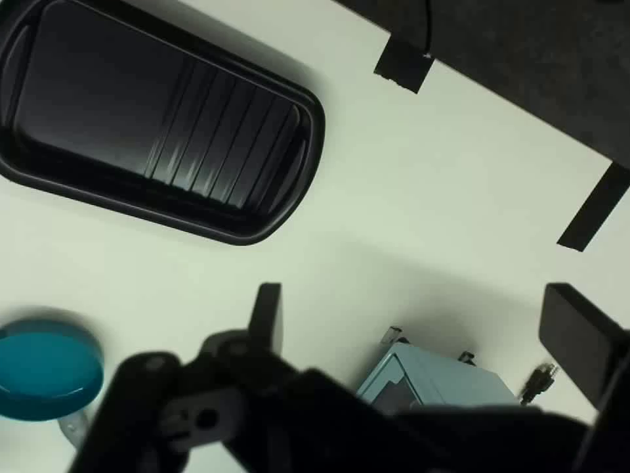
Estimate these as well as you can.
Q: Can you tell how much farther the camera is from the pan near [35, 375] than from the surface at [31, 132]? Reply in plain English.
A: By about 101 mm.
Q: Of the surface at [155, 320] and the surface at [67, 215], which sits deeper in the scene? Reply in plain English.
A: I think the surface at [155, 320].
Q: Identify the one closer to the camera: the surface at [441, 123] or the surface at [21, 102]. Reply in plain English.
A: The surface at [21, 102], I think.
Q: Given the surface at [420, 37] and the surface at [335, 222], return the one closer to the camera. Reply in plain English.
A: Pretty sure it's the surface at [335, 222].
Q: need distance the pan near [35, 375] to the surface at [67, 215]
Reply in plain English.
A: Somewhere around 180 mm.
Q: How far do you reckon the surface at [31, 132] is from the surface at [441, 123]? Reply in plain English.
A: approx 359 mm
